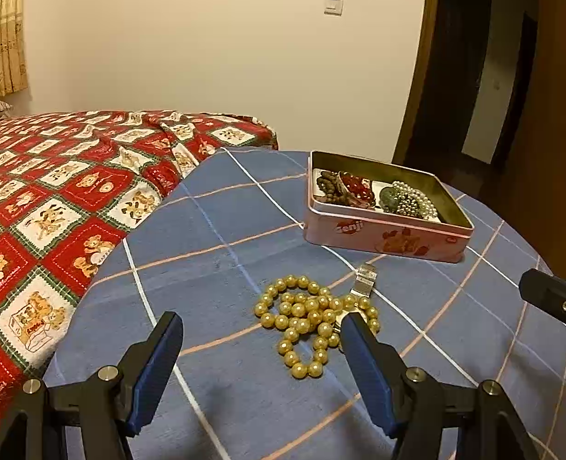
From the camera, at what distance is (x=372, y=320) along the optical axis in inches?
8.37

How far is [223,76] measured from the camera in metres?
1.387

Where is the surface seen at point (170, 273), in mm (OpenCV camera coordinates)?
(-95, 37, 226)

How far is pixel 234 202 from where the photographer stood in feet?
1.073

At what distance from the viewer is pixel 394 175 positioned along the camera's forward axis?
0.403 meters

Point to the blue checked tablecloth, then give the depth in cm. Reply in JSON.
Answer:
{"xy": [211, 247], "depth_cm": 26.3}

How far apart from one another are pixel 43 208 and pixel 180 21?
152.0cm

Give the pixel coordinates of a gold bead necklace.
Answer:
(306, 321)

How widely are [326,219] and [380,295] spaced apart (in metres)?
0.090

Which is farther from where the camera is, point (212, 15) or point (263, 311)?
point (212, 15)

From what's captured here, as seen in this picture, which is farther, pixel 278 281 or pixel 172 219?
pixel 172 219

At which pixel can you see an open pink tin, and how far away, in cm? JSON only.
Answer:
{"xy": [385, 238], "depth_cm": 28.5}

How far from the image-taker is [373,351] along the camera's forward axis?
87 mm

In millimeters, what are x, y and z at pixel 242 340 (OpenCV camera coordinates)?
(-28, 79, 191)

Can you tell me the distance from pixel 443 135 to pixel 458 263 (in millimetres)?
3022

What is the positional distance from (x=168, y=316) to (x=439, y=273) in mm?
282

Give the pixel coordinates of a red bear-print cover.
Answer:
(3, 224)

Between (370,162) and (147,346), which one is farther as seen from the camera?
(370,162)

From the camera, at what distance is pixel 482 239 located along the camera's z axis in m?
0.345

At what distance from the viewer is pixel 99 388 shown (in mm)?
58

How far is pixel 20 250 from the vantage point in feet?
0.698
